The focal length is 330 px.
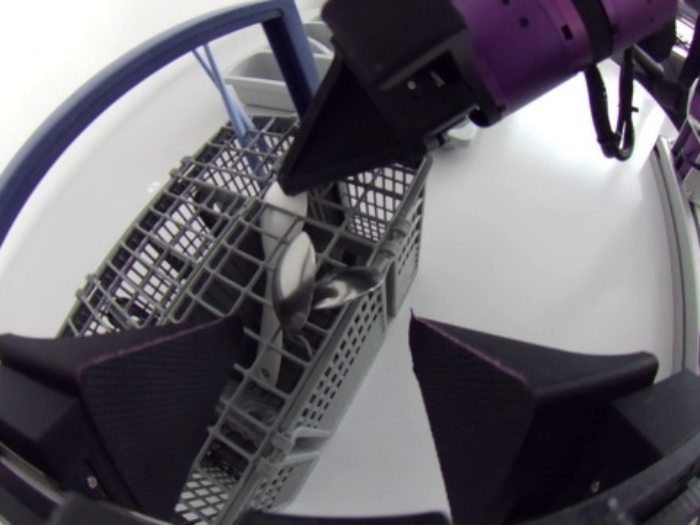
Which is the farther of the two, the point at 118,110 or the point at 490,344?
the point at 118,110

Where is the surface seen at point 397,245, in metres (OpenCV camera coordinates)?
(0.021, -0.007, 0.146)

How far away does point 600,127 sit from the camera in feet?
0.33

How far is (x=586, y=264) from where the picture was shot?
245 millimetres

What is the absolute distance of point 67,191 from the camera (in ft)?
1.38

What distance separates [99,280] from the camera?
15.0 cm

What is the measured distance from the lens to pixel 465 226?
0.28m

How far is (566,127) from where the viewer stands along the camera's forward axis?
13.33 inches

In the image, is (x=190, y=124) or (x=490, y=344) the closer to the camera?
(x=490, y=344)

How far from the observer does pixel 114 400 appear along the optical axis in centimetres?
4.4

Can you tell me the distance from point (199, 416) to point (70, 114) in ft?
0.29

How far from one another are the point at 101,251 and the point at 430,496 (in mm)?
428

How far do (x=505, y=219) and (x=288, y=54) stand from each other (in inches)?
9.32

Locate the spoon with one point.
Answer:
(295,274)

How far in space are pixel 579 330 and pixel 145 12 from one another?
849mm

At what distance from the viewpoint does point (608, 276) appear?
0.771ft

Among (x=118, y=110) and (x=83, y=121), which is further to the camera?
(x=118, y=110)

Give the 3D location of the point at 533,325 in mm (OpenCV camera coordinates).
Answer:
(143, 52, 229)
